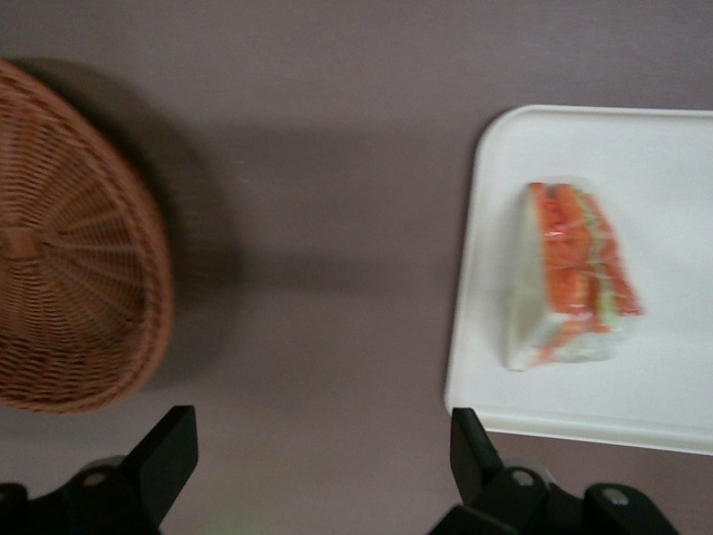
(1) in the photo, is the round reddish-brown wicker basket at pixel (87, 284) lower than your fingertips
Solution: No.
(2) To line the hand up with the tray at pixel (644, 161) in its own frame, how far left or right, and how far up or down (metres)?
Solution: It's 0.203 m right and 0.105 m up in the gripper's frame.
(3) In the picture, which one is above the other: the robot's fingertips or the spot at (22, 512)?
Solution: In the picture, the robot's fingertips are above the spot at (22, 512).
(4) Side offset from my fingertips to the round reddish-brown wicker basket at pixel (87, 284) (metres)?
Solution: It's 0.218 m left.
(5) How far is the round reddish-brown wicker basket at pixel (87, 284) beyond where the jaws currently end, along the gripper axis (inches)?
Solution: 8.1 in from the fingertips.
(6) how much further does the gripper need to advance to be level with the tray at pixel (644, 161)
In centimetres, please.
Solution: Still 14.2 cm.
